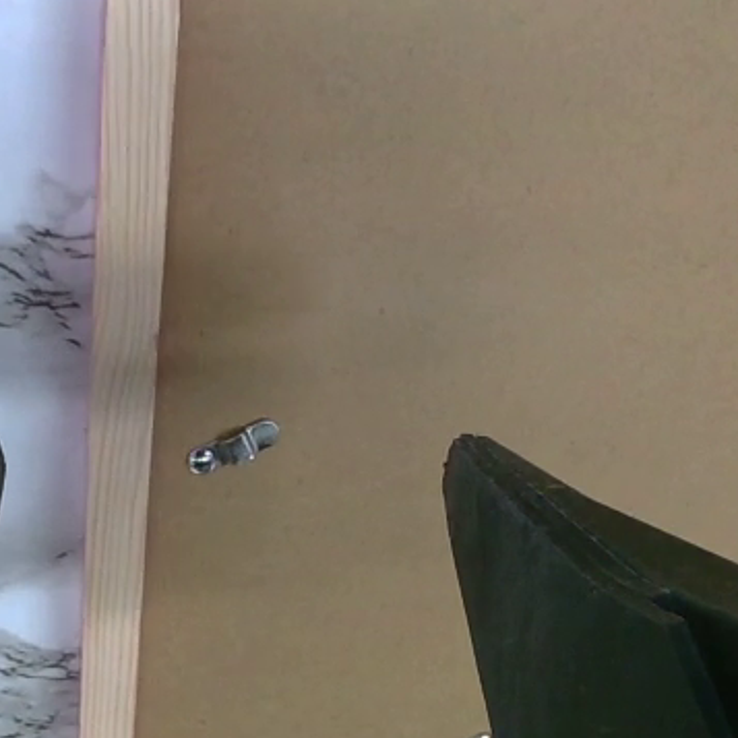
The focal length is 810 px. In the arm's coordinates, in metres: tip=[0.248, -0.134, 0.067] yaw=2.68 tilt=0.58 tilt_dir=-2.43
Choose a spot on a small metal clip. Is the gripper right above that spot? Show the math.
Small metal clip: pixel (232, 449)
Where the gripper would land: (185, 366)
Gap right in the image ≈ 0.010 m
Gap up in the image ≈ -0.023 m
Image right, in the arm's axes = (cos(yaw), sin(yaw)) = (cos(2.68), sin(2.68)) = (-0.895, 0.445)
Image up, in the arm's axes = (-sin(yaw), cos(yaw)) = (-0.445, -0.895)
Move = gap right · image right + gap up · image up = 0.010 · (-0.895, 0.445) + (-0.023) · (-0.445, -0.895) = (0.001, 0.025) m
Target = tip + move = (0.248, -0.134) + (0.001, 0.025) = (0.249, -0.109) m
Distance to move = √(0.001² + 0.025²) = 0.025 m
Lined up (within 0.02 m)? 0.025 ≥ 0.02, so no
